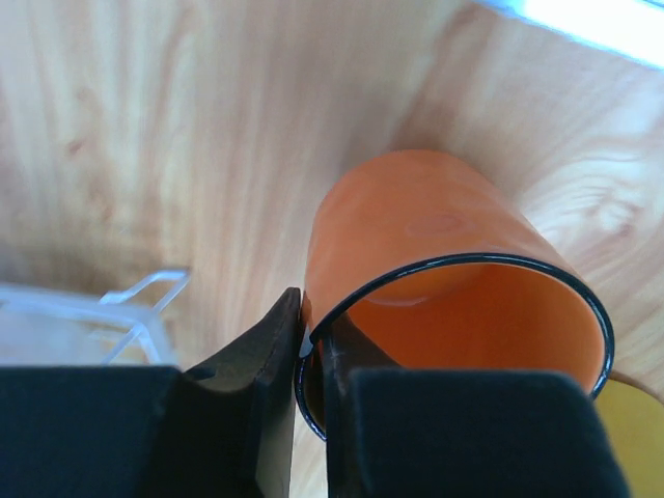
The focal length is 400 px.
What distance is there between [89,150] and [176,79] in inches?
3.39

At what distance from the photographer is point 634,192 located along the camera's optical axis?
0.16m

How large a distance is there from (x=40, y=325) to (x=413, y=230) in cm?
25.1

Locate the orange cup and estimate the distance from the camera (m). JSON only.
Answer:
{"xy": [436, 249], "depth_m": 0.101}

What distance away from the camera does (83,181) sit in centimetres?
25.7

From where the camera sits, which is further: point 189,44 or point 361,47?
point 189,44

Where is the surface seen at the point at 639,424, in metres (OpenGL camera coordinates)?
(0.156, -0.090, -0.200)

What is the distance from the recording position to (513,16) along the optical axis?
0.465 feet

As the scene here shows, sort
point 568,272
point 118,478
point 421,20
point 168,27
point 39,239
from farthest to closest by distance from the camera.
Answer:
point 39,239, point 168,27, point 421,20, point 568,272, point 118,478

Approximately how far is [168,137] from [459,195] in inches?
6.34

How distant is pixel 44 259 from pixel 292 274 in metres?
0.22

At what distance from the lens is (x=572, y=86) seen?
0.15 metres

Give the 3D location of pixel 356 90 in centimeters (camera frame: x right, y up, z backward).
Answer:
(1.2, 6.7, -17.3)

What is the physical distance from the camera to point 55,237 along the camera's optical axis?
0.983ft

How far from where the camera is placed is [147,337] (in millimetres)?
231

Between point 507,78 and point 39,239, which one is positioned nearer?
point 507,78

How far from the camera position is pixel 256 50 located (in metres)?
0.18

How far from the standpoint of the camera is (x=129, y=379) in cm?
3.3
